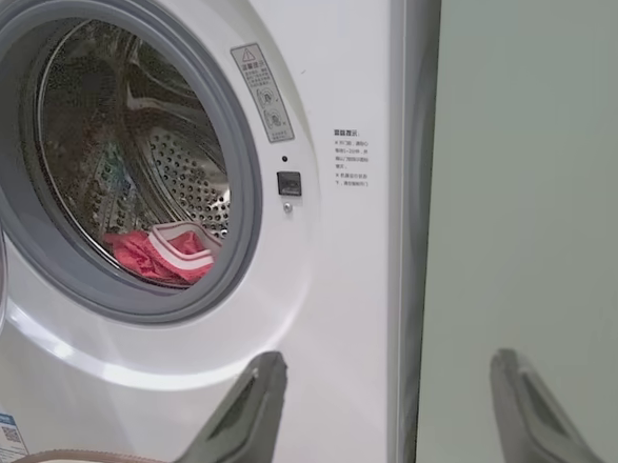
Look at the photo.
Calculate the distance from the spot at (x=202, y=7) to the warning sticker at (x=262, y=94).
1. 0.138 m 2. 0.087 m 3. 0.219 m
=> 2.
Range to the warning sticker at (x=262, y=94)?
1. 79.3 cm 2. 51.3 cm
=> 2.
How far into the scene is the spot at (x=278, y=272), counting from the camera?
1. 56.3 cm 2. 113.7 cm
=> 1.
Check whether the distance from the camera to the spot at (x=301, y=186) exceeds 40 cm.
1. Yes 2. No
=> 1.
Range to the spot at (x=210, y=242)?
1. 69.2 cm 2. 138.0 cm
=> 1.
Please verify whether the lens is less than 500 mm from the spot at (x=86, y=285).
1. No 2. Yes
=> 1.
